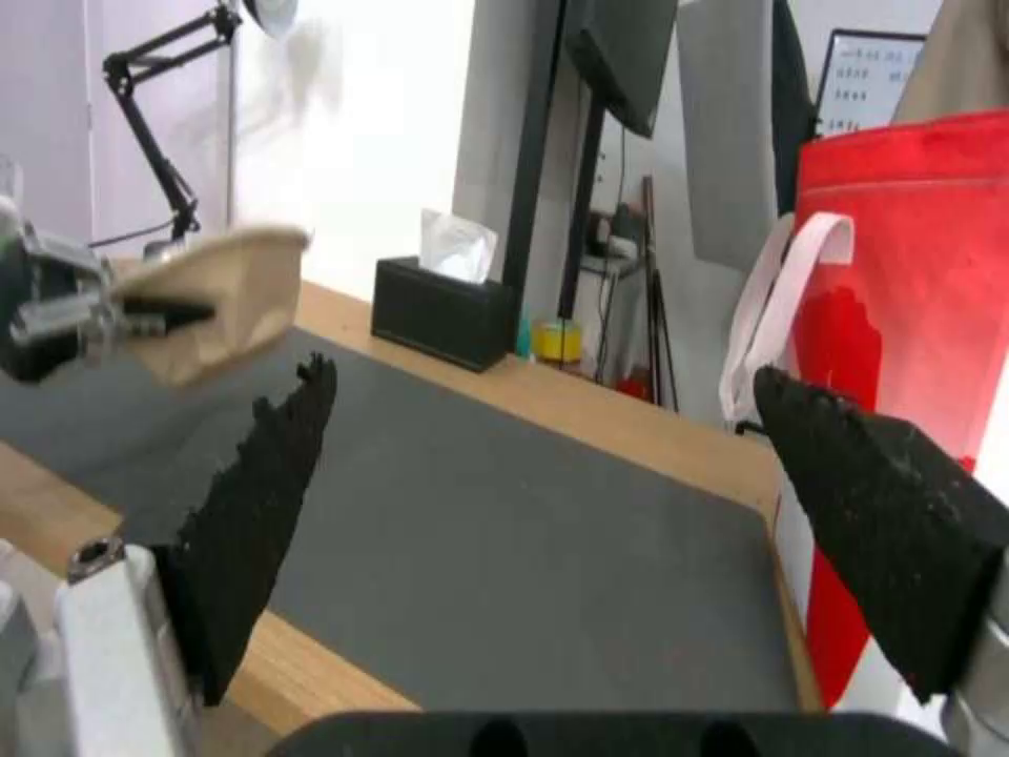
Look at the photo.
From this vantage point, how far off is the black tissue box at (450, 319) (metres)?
0.796 metres

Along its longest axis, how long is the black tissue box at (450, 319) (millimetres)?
233 millimetres

